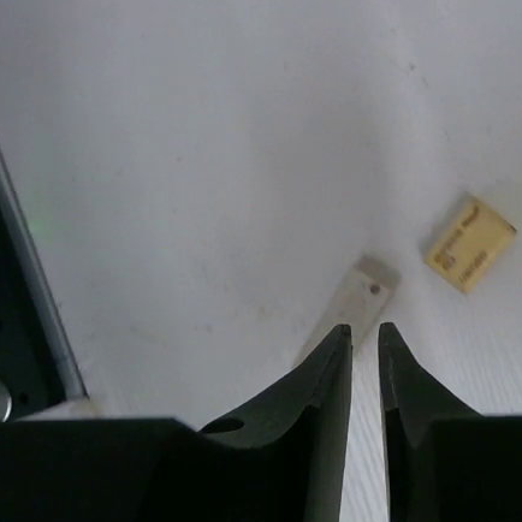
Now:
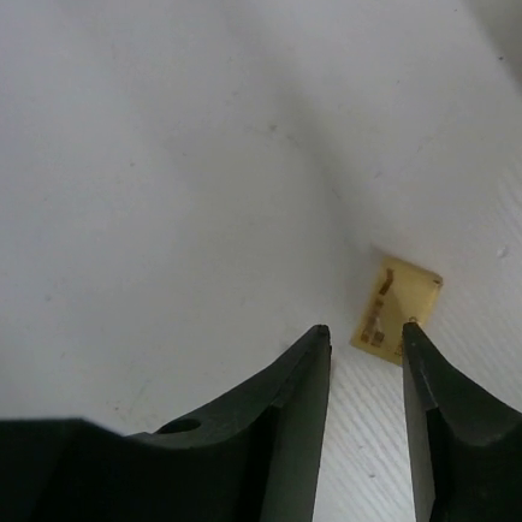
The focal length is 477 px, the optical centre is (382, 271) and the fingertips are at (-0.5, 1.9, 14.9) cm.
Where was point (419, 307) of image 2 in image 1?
[492, 243]
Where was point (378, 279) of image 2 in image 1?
[463, 213]
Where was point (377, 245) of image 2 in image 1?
[469, 187]
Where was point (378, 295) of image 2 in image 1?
[459, 226]
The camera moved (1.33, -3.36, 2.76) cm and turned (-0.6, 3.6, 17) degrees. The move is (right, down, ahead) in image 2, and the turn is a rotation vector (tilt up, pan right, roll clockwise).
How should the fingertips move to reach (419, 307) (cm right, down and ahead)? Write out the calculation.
In image 1: (492, 243)
Lens distortion: small
With the camera's turn undone = (492, 243) rotated by (0.6, -3.6, -17) degrees = (448, 212)
Disparity in y = 212 - 307 = -95 px
Pixels from centre = 212 - 271 = -59 px
Depth = (focal length * move down - pixels from centre * move ahead) / disparity = (477 * (-3.36) - (-59) * 2.76) / (-95) = (-1602.72 - (-162.84)) / (-95) = -1439.88 / (-95) = 15.2 cm
Right of the camera = (x - centre x) * depth / focal length = (419 - 382) * 15.2 / 477 = 1.2 cm
Down from the camera = (y - centre y) * depth / focal length = (307 - 271) * 15.2 / 477 = 1.1 cm
From the fingertips = (right, down, depth) - fingertips = (1.2, 1.1, 15.2) - (-0.5, 1.9, 14.9) = (1.7, -0.8, 0.3) cm
Would closing now pinch that exact spot? maybe
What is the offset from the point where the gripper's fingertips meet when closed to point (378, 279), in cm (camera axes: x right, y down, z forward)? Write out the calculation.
In image 1: (463, 213)
Lens distortion: small
With the camera's turn undone = (463, 213) rotated by (0.6, -3.6, -17) degrees = (412, 192)
Disparity in y = 192 - 279 = -87 px
Pixels from centre = 192 - 271 = -79 px
Depth = (focal length * move down - pixels from centre * move ahead) / disparity = (477 * (-3.36) - (-79) * 2.76) / (-87) = (-1602.72 - (-218.04)) / (-87) = -1384.68 / (-87) = 15.9 cm
Right of the camera = (x - centre x) * depth / focal length = (378 - 382) * 15.9 / 477 = -0.1 cm
Down from the camera = (y - centre y) * depth / focal length = (279 - 271) * 15.9 / 477 = 0.3 cm
From the fingertips = (right, down, depth) - fingertips = (-0.1, 0.3, 15.9) - (-0.5, 1.9, 14.9) = (0.4, -1.6, 1.0) cm
Would closing now pinch that exact spot? no
